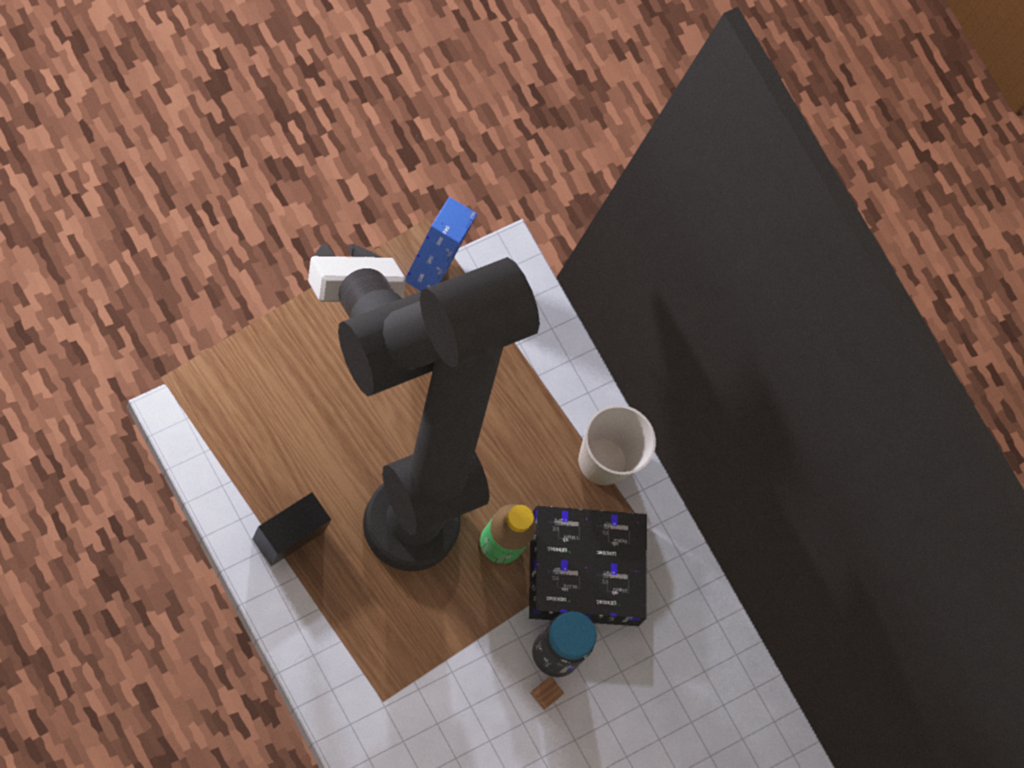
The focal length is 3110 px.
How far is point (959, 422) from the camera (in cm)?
349.2
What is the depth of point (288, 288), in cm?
459.7
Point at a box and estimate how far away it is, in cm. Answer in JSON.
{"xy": [440, 245], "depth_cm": 373.5}
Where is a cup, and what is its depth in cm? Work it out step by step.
Position in the image: (616, 444)
Edge pixels: (579, 460), (649, 424)
Span in pixels = sqrt((649 - 579)^2 + (460 - 424)^2) = 79 px
Actual span ≈ 9.7 cm
Depth = focal length * actual span / span in pixels = 3110 * 9.7 / 79 = 381.9 cm
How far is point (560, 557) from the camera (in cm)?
376.7
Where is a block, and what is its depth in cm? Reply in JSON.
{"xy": [547, 693], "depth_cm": 373.8}
